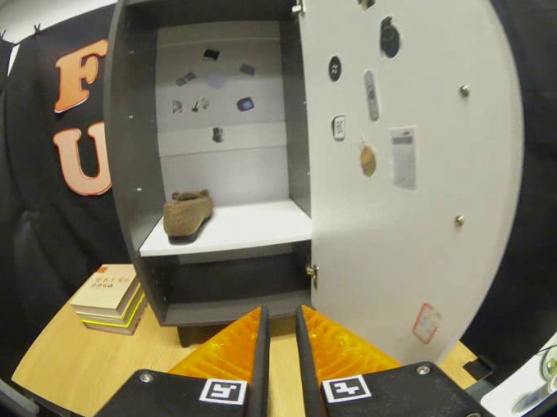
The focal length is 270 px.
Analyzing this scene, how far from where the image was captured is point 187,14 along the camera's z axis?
46.9cm

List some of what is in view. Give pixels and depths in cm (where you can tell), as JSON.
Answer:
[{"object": "table", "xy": [93, 368]}, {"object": "brown fuzzy shoe", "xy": [187, 211], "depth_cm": 44.9}, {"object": "grey shoe cabinet", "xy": [134, 163], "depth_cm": 46.1}]

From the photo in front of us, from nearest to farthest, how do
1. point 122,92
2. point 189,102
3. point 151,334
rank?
point 122,92 → point 151,334 → point 189,102

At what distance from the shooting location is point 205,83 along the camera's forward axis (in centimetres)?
61.5

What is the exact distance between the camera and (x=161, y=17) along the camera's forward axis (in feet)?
1.490

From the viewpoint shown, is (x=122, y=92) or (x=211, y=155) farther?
(x=211, y=155)

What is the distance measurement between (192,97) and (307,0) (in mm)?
422

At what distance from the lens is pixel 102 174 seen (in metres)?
0.771

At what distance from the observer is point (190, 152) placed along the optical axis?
26.06 inches

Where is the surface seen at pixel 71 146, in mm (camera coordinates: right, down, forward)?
(-736, -244, 723)

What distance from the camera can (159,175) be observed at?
635 mm

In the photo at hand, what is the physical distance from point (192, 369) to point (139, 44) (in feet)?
2.089

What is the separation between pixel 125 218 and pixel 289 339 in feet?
1.464

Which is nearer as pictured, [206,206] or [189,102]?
[206,206]

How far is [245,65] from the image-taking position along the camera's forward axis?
0.617 meters

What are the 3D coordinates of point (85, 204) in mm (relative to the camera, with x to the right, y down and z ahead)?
(-697, -9, 793)

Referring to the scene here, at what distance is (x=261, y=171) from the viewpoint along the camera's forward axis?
712 millimetres

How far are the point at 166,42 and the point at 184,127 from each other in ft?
0.974
